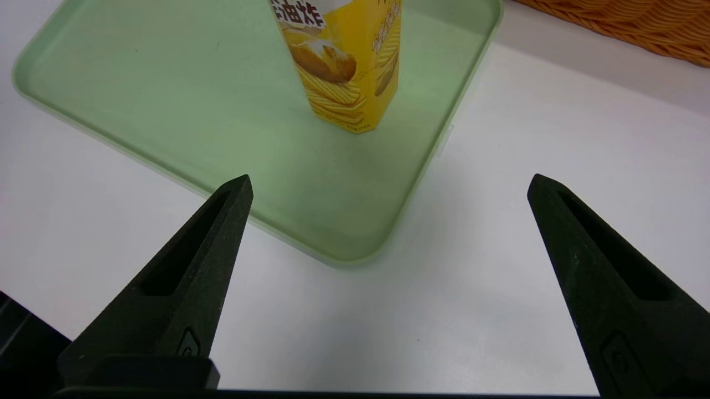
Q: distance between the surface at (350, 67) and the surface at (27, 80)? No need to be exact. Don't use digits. thirty-four centimetres
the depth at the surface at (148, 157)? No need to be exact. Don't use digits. thirty centimetres
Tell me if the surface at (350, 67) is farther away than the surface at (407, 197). nope
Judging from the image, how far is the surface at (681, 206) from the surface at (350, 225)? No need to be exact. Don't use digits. twenty-four centimetres
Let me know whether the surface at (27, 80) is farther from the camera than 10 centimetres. yep
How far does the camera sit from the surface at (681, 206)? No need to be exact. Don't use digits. twenty-five centimetres
